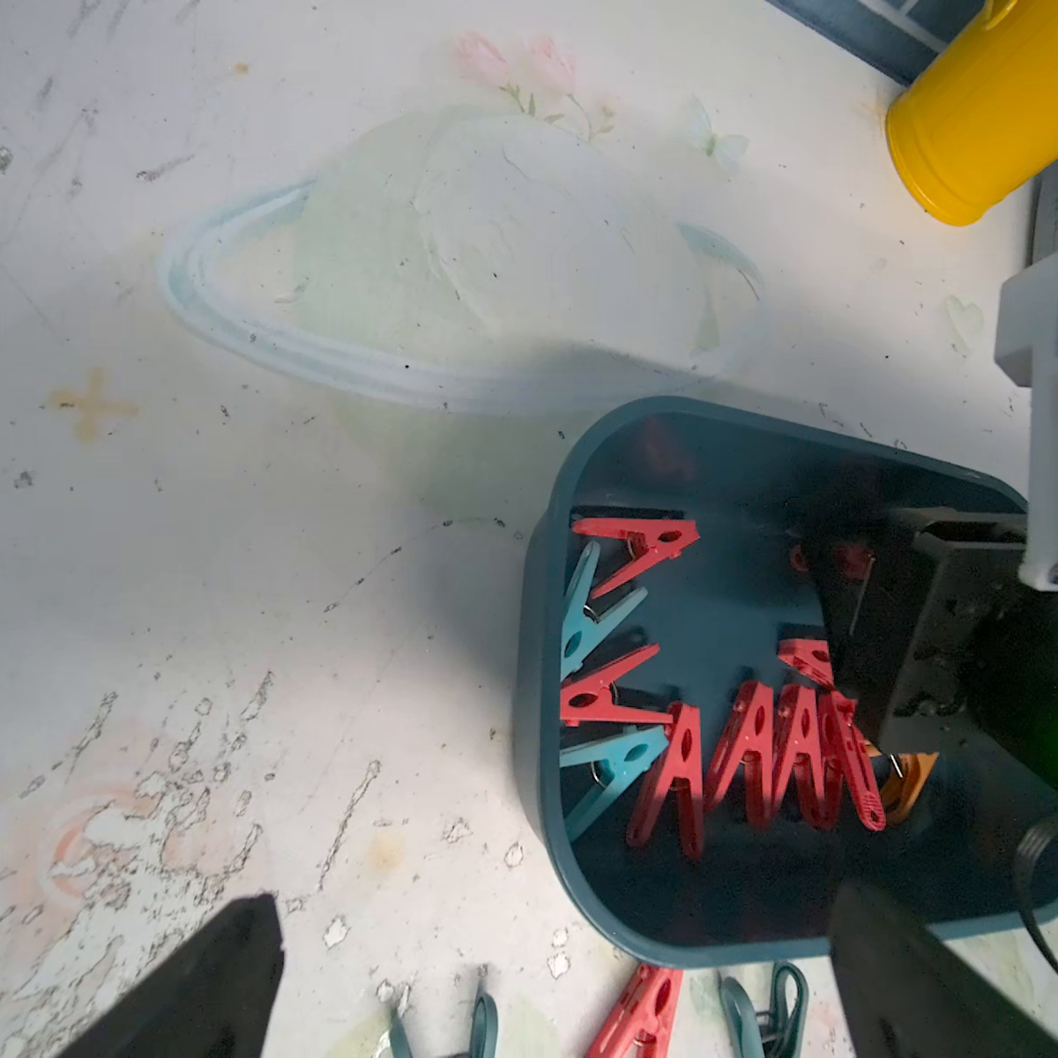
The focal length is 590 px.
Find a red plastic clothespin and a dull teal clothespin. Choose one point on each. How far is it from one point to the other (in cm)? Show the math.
Red plastic clothespin: at (746, 740), depth ≈ 24.4 cm
Dull teal clothespin: at (622, 755), depth ≈ 22.7 cm
Gap across the image ≈ 5.3 cm
Depth gap = 24.4 - 22.7 = 1.7 cm
Straight-line distance = √(gap across the image² + depth gap²) = √(5.3² + 1.7²) = 5.6 cm
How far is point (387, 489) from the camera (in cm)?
22.6
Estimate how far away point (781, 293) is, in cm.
32.0
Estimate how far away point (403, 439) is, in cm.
23.2
